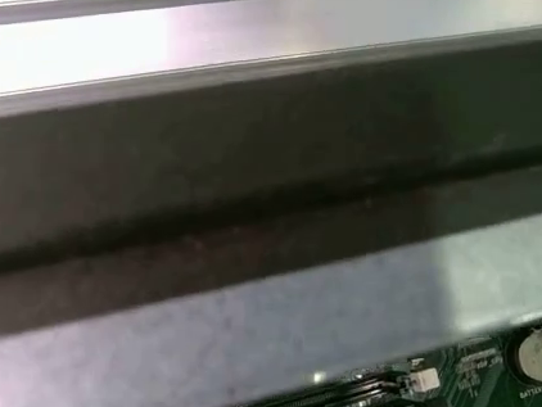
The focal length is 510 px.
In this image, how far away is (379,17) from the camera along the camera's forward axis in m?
0.25

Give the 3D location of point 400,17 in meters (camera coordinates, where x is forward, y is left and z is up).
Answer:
(0.250, -0.061, 0.088)

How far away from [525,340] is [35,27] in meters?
0.23

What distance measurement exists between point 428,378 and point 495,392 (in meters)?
0.04

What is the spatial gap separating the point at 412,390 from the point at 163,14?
7.21 inches

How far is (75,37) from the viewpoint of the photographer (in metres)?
0.21

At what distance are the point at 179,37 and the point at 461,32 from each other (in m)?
0.14

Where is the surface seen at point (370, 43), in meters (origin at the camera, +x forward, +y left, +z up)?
(0.243, -0.046, 0.074)

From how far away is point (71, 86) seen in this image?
20.8cm

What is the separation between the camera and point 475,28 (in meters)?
0.26

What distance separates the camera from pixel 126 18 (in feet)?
0.73

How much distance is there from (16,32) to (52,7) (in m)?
0.02

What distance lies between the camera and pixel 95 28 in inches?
8.58

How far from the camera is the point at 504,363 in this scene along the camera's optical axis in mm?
191

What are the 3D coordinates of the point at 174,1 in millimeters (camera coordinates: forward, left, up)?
(230, 43, 88)

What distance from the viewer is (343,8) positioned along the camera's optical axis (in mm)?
246

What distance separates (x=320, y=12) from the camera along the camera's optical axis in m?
0.24
